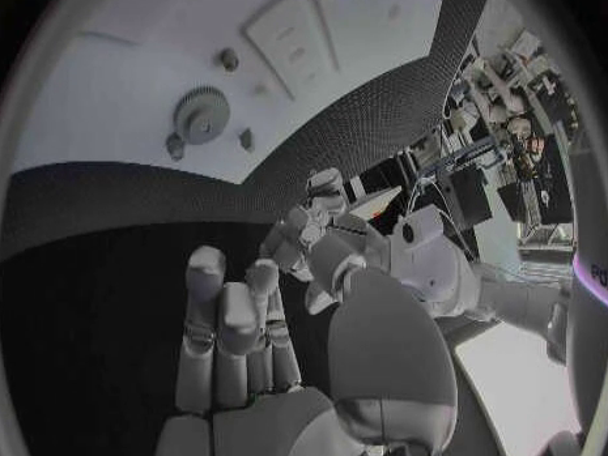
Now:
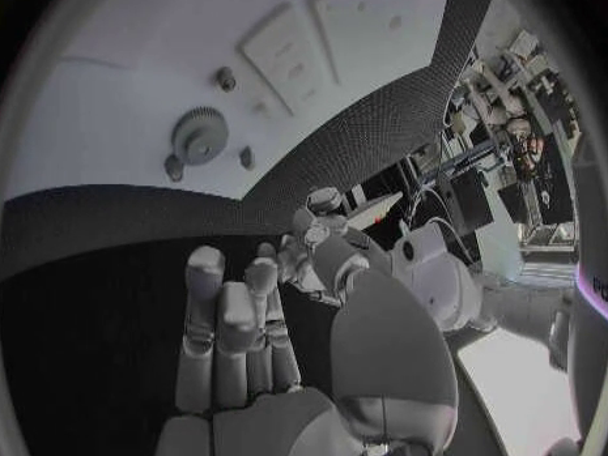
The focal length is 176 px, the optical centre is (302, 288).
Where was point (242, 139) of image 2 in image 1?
[243, 120]
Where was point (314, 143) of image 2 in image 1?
[314, 128]
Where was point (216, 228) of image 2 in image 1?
[215, 212]
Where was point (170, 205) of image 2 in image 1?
[170, 186]
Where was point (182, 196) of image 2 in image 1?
[182, 177]
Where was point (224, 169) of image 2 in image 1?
[224, 149]
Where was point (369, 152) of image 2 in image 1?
[368, 141]
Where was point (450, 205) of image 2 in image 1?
[449, 200]
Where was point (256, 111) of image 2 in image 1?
[258, 93]
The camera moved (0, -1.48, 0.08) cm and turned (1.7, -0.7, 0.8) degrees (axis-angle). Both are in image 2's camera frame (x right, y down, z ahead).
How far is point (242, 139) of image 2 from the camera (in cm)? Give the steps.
Match in image 1: (243, 120)
Lens distortion: too large to triangulate
Depth by eye ≈ 18.5 cm
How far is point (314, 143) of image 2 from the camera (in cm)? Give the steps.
Match in image 1: (314, 128)
Lens distortion: too large to triangulate
Depth by eye ≈ 27.0 cm
